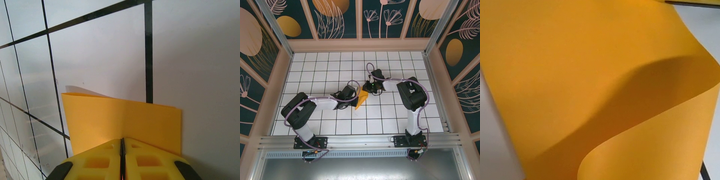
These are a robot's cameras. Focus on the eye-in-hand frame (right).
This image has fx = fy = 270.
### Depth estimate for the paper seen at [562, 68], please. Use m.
0.108

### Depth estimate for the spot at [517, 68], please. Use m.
0.102

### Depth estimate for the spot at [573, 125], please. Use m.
0.105

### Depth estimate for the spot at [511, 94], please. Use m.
0.099

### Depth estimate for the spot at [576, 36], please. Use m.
0.113

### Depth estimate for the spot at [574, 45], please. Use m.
0.112

